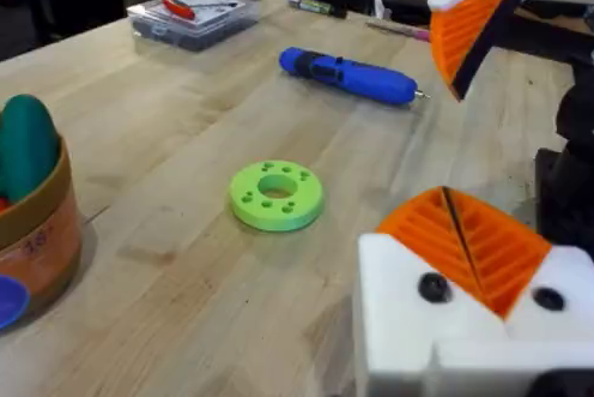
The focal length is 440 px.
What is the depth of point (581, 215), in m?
0.427
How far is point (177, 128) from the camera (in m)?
0.503
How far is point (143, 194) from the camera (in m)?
0.410
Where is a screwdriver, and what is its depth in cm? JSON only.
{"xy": [369, 80], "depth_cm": 60.0}
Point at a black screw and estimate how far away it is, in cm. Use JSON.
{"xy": [432, 283], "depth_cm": 11.0}
